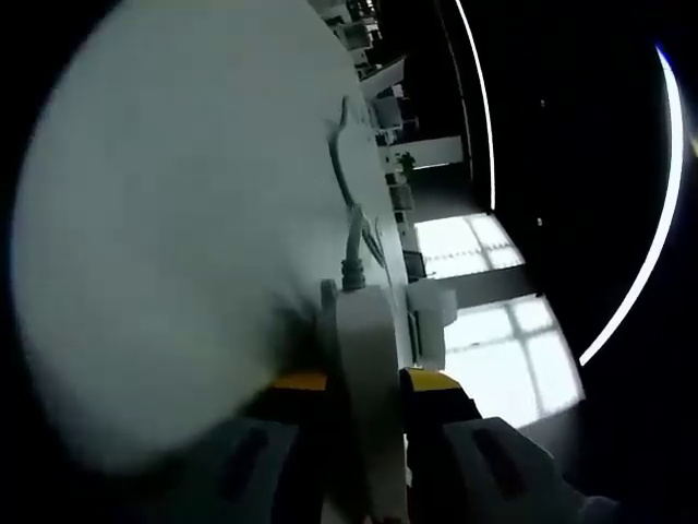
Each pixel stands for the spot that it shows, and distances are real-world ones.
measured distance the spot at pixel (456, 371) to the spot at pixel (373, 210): 247.2 cm.
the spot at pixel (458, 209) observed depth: 459.8 cm.
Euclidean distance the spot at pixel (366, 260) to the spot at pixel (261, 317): 22.2 cm.
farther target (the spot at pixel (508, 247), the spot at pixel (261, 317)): The spot at pixel (508, 247).
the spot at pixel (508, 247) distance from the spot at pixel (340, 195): 406.3 cm.
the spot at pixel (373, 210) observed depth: 43.4 cm.
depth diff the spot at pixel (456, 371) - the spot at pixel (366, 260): 194.3 cm.
